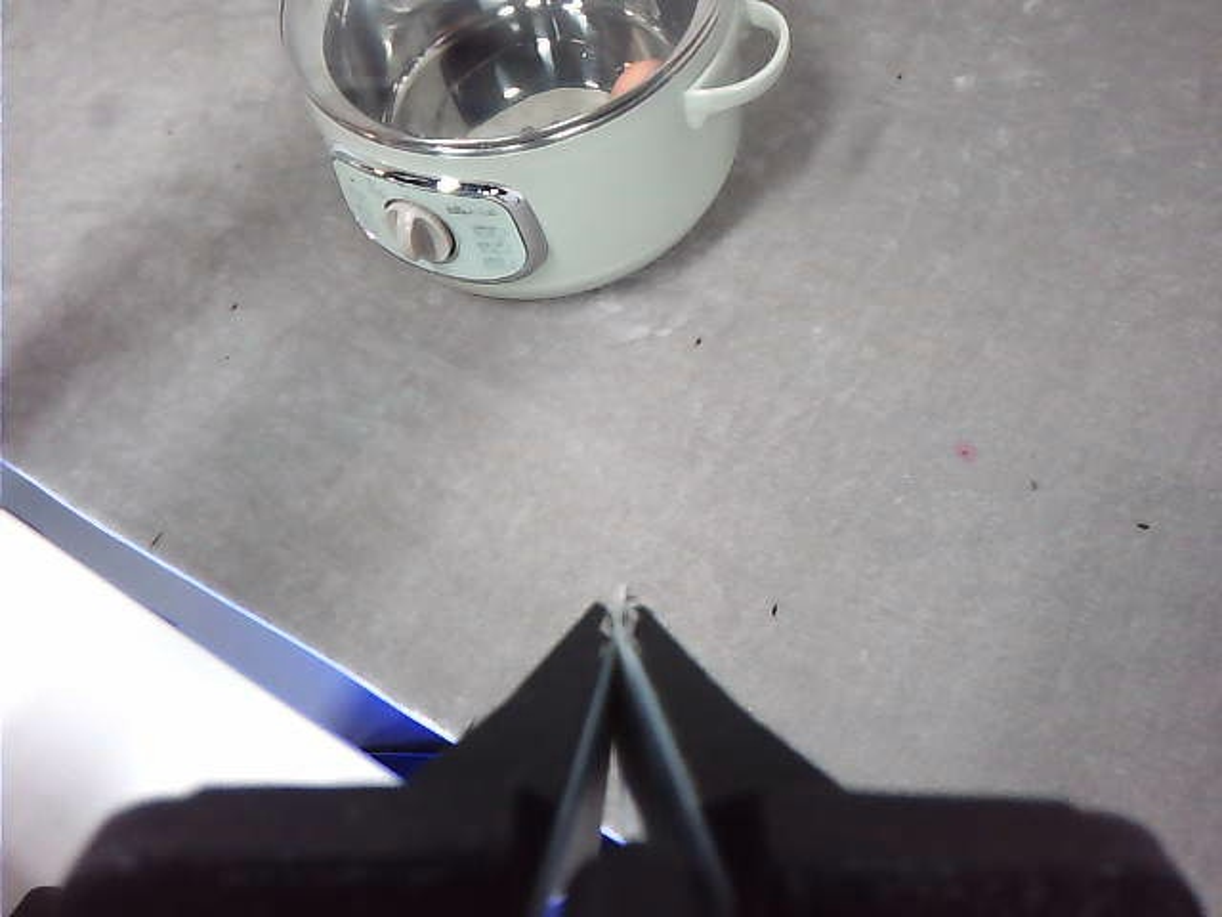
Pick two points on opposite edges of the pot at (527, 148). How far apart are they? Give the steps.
Physical span: about 22.0 cm
Opposite edges: (331, 149), (736, 149)
Span in the image = 736 - 331 = 405 px
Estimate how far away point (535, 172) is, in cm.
41.5
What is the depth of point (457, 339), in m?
0.52
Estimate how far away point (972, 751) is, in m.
0.39
